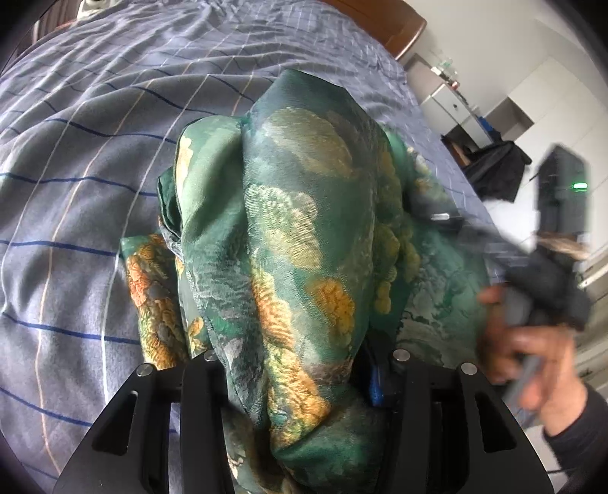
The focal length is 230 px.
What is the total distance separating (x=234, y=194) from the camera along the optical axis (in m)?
0.08

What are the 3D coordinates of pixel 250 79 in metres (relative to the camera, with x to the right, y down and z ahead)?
(-0.069, -0.227, 0.242)

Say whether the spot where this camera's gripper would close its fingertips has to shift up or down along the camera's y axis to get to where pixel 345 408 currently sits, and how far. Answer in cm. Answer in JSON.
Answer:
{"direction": "down", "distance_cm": 2.1}

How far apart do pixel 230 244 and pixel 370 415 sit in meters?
0.08

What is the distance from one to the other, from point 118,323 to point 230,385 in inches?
3.18

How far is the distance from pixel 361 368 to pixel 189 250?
7.8cm

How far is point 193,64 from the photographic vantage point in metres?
0.22

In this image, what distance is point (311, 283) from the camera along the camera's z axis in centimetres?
6.6

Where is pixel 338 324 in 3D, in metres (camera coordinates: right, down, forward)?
(0.011, 0.021, 0.066)

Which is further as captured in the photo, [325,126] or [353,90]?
[353,90]

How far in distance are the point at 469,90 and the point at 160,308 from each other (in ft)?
8.64

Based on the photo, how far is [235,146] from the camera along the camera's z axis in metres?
0.08

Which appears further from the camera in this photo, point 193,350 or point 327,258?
point 193,350

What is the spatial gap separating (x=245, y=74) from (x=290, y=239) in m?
0.34

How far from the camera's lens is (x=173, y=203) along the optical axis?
10.0 cm

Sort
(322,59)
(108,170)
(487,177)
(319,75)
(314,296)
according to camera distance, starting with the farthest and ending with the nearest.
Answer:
(487,177), (322,59), (319,75), (108,170), (314,296)

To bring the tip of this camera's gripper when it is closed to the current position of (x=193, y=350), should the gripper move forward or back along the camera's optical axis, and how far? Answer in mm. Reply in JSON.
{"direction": "back", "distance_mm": 39}

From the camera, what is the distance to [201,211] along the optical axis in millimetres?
76

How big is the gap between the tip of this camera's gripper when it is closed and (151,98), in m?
0.23

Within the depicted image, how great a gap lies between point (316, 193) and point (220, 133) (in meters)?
0.05

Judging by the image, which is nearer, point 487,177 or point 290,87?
point 290,87

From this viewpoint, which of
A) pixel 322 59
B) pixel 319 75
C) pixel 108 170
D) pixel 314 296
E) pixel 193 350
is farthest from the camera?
pixel 322 59

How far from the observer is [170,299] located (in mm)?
108

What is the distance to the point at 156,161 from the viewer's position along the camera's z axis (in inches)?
5.66

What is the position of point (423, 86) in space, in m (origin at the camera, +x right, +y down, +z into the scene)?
(0.860, -1.179, 1.193)

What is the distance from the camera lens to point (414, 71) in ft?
4.11

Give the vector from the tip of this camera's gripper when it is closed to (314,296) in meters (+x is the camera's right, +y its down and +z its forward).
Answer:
(0.004, -0.022, -0.065)
